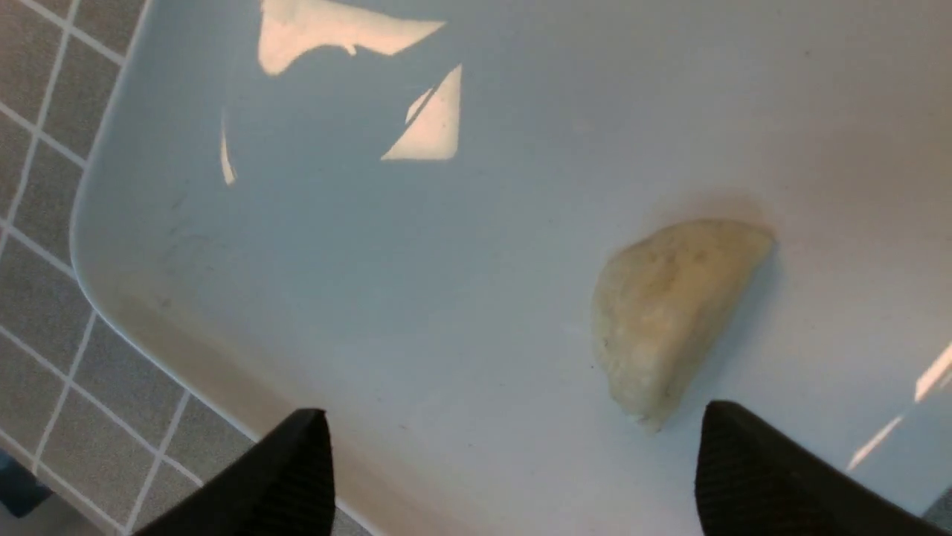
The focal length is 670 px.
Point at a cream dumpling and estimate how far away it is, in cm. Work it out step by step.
Location: (673, 312)
Opposite edges: (610, 387), (711, 219)
Apparent size = √((711 − 610)² + (387 − 219)²) = 196 px
Physical size ≈ 5.2 cm
Depth = focal length × physical size / apparent size = 670 × 5.2 / 196 = 17.8 cm
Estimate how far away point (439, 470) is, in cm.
21.8
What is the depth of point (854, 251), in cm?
16.6
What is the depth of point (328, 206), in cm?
21.6
